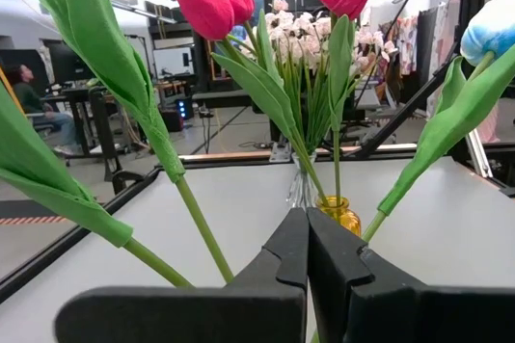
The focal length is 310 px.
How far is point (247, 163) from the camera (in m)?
0.803
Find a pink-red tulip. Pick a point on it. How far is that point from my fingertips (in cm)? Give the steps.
Where the fingertips would meet: at (305, 228), depth ≈ 11.0 cm
Pink-red tulip: at (214, 30), depth ≈ 22.7 cm
Ahead = object depth - fingertip depth = 22.7 - 11.0 = 11.7 cm
Right of the fingertips ≈ -5.5 cm
Down from the fingertips ≈ -12.4 cm
Total distance = sqrt(ahead^2 + right^2 + down^2) = sqrt(11.7^2 + (-5.5)^2 + (-12.4)^2) = 17.9 cm
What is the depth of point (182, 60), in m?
4.930
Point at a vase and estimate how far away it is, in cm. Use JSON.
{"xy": [349, 219], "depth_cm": 34.0}
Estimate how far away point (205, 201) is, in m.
0.597
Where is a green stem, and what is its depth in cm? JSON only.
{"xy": [142, 252], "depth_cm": 11.9}
